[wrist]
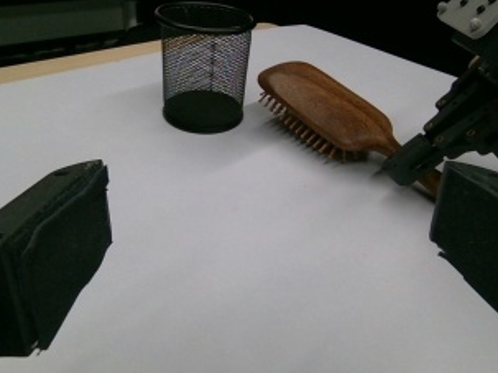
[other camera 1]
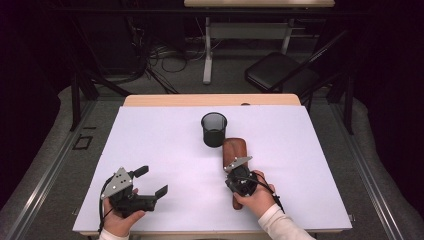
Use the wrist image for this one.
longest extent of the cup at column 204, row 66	13 centimetres
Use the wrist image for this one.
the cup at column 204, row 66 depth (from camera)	30 centimetres
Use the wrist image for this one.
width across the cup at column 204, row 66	8 centimetres
